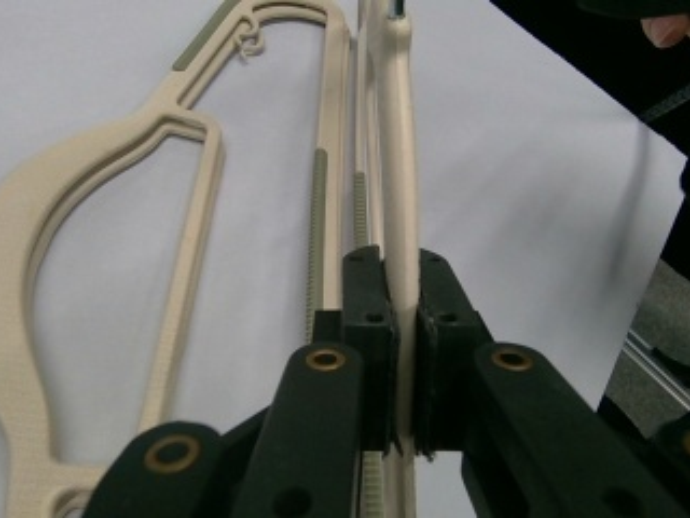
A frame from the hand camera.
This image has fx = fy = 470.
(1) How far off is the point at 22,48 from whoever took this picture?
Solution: 203mm
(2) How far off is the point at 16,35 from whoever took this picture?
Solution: 205mm
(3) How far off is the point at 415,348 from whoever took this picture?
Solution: 89mm
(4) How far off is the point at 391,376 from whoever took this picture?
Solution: 83mm
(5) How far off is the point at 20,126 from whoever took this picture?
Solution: 183mm
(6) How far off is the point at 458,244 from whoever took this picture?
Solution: 237mm
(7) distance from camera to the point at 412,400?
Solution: 89mm
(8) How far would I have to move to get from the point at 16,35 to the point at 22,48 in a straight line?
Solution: 8mm
